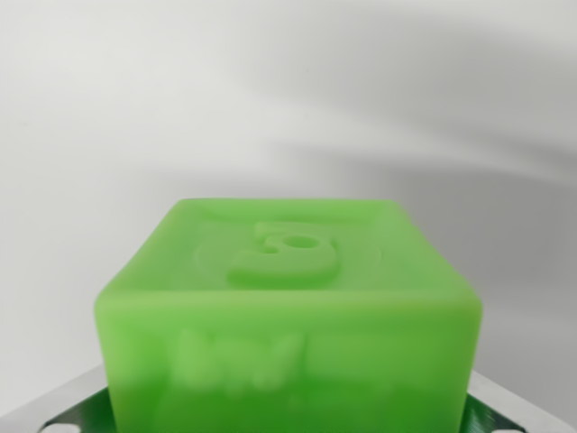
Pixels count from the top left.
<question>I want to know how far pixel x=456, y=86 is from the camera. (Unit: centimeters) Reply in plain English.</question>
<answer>The range from the camera to pixel x=456, y=86 is 20.8 cm.</answer>
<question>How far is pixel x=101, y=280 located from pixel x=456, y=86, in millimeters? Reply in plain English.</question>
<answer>Pixel x=456, y=86 lies at a distance from pixel x=101, y=280 of about 197 mm.</answer>
